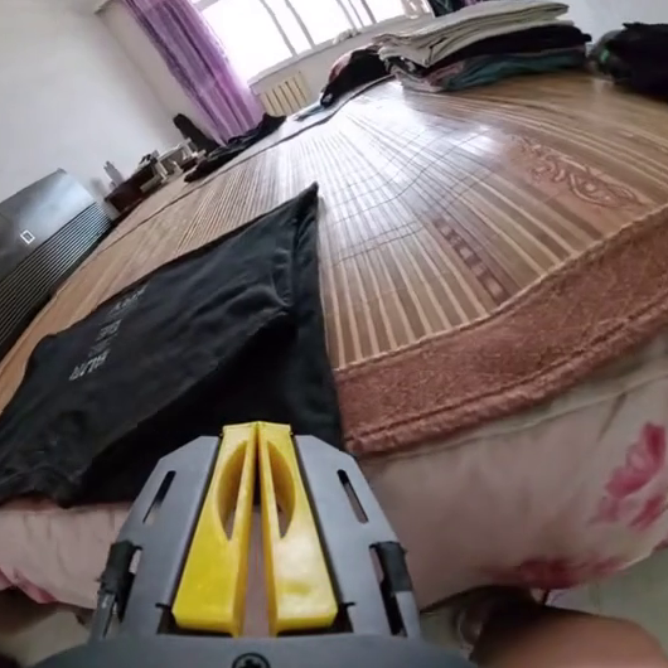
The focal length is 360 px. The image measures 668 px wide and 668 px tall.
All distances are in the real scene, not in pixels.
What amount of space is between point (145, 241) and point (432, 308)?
3.686 ft

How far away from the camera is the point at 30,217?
191.3cm

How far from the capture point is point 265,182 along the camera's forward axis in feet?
2.913

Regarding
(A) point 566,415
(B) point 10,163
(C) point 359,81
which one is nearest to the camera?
(A) point 566,415

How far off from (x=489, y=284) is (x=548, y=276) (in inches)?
1.85

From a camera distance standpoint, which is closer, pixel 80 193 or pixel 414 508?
pixel 414 508

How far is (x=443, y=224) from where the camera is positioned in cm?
36.2

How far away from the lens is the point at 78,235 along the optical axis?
7.555 feet

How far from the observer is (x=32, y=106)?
224.5 centimetres

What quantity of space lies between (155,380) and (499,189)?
430mm

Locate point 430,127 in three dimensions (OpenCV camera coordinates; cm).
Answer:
(18.2, -36.6, 59.2)

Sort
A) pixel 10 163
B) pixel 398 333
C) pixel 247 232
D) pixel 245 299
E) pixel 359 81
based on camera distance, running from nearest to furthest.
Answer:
pixel 398 333 → pixel 245 299 → pixel 247 232 → pixel 359 81 → pixel 10 163

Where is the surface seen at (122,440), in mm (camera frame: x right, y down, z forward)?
(-200, 98, 292)

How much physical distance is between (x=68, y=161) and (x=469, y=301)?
12.156 feet

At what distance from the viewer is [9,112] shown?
198.7 centimetres

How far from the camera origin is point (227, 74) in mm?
4266

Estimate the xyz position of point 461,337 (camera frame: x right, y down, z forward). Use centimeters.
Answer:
(8.8, 0.0, 24.4)

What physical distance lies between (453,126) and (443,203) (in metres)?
0.265

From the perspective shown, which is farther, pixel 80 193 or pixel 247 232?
pixel 80 193

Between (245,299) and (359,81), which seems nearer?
(245,299)

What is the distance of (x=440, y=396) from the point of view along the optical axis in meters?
0.218

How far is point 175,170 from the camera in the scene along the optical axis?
305.3cm

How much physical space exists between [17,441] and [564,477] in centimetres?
74.2
